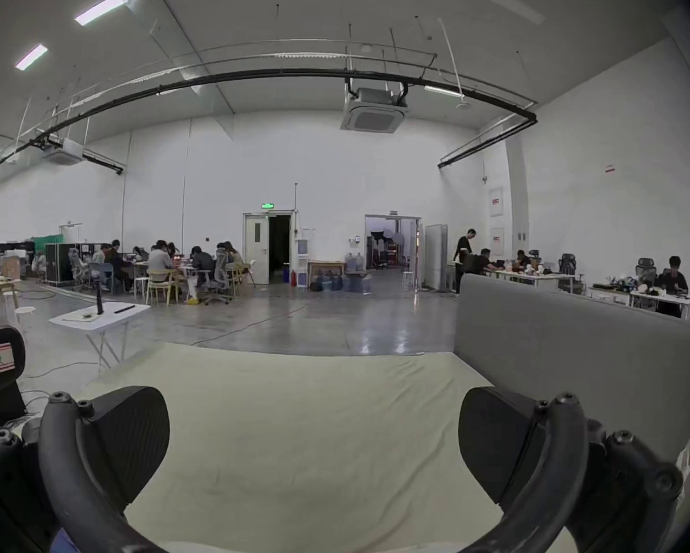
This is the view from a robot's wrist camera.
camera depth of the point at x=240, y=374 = 1.2 m
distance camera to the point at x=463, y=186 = 7.6 m
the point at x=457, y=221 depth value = 7.7 m
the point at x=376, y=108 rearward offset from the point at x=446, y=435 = 2.7 m
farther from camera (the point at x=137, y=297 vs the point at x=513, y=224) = The point at x=513, y=224
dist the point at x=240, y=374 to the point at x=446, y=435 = 1.0 m
